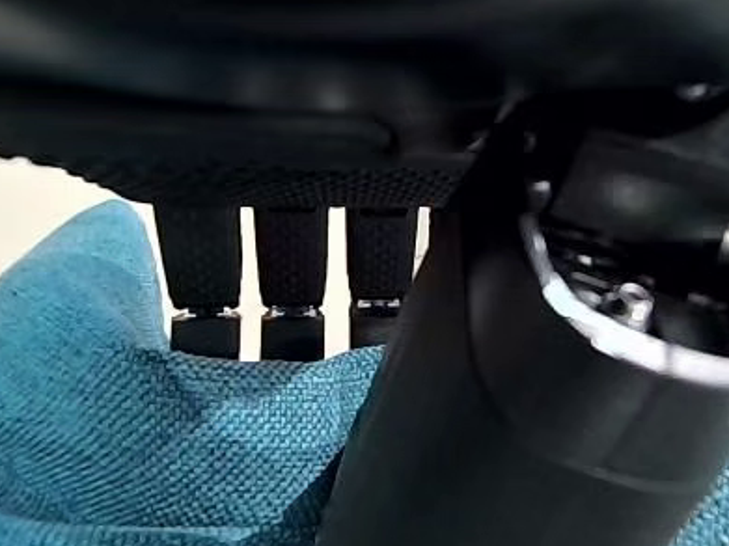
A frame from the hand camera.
Which of the two, the point at x=217, y=278 or the point at x=629, y=481, is further from the camera?
the point at x=217, y=278
Find the distance between the point at x=261, y=541 and the camera. Measure in mm. Roughly is fine.
86 millimeters
Let me know whether the point at x=429, y=287 is farther from the camera than 36 millimeters. Yes or no?
yes
I want to know how far the point at x=675, y=297 is from the camera. Measure in mm. Roughly is fine.
72 millimeters
Give the 3D distance separating the point at x=420, y=315 and the point at x=573, y=204. Measure in mm. Roughly is fine.
25 millimeters
Estimate the camera's range to the point at x=573, y=204. Measure in mm. Roughly is fine.
70 millimeters
Camera-to-point at x=420, y=315 range (mm)? Roughly is fine.
78 millimeters
